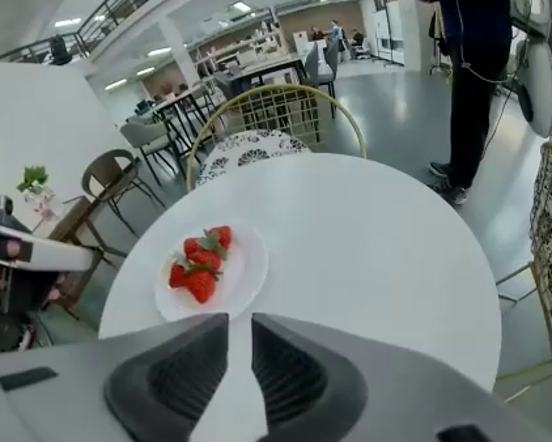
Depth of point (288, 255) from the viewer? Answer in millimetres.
229 millimetres.
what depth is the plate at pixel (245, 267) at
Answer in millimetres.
227 millimetres.
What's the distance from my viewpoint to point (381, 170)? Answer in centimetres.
29.1 centimetres.
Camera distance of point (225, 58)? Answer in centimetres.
322.4 centimetres.
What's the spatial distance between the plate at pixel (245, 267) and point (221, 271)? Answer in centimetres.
3.0 centimetres.
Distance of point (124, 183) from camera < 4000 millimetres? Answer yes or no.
Yes.
